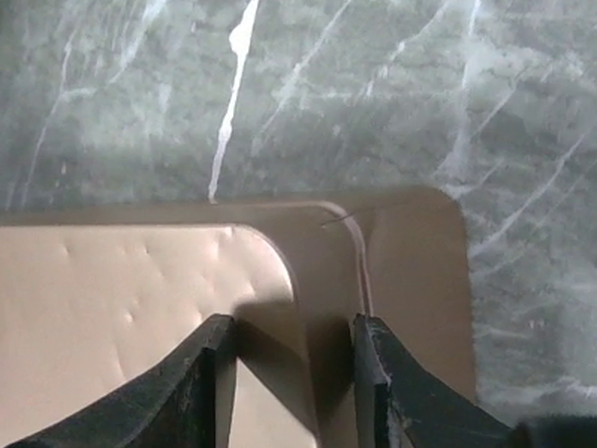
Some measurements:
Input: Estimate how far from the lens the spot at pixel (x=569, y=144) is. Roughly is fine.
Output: The picture puts the spot at pixel (x=569, y=144) at a depth of 167 millimetres.
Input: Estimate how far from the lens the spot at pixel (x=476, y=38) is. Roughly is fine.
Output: The picture puts the spot at pixel (x=476, y=38) at a depth of 179 millimetres.
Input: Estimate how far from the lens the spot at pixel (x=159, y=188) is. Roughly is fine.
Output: The picture puts the spot at pixel (x=159, y=188) at a depth of 278 millimetres.
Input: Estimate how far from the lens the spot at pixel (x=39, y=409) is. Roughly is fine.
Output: The picture puts the spot at pixel (x=39, y=409) at a depth of 233 millimetres.
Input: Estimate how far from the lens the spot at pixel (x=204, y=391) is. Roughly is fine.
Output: The picture puts the spot at pixel (x=204, y=391) at a depth of 119 millimetres.
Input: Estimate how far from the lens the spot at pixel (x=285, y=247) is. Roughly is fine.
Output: The picture puts the spot at pixel (x=285, y=247) at a depth of 145 millimetres.
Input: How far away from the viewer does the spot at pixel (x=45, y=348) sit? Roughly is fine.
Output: By my estimate, the spot at pixel (x=45, y=348) is 224 millimetres from the camera.
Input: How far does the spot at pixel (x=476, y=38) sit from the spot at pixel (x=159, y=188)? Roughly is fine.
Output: The direct distance between the spot at pixel (x=159, y=188) and the spot at pixel (x=476, y=38) works out to 151 millimetres.
